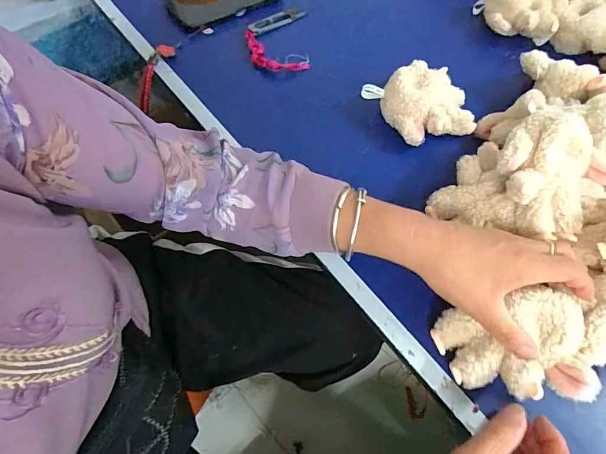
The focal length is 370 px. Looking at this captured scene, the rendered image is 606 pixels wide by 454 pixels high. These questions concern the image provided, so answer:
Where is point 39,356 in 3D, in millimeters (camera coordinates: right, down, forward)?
(-166, 83, 257)

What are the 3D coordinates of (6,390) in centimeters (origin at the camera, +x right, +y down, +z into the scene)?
(-17.2, 9.6, 23.9)

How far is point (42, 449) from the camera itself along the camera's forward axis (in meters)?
0.264

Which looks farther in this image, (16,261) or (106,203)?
(106,203)

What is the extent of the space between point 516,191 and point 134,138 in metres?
0.322

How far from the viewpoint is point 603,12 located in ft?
1.578

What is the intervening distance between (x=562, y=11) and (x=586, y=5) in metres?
0.038

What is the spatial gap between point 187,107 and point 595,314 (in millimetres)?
494

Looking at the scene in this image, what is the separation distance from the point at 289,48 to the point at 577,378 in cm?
52.0

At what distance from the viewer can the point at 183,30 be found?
0.567 meters

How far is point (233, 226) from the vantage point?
362mm

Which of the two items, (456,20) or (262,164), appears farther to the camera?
(456,20)

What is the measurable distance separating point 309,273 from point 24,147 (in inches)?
11.53

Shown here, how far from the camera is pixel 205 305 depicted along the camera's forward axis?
1.541 feet

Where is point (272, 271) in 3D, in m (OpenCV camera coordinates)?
(-0.036, 0.055, 0.465)

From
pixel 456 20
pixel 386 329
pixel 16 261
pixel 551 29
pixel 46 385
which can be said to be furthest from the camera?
pixel 456 20

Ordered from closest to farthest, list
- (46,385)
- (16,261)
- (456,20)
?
1. (16,261)
2. (46,385)
3. (456,20)

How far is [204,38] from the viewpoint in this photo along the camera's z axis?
1.830 feet

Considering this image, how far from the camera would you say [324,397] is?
2.717 ft

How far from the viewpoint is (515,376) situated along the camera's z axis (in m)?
0.277

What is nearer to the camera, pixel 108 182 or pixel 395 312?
pixel 108 182

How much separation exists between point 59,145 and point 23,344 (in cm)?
12.4

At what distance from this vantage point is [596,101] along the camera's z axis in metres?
0.354
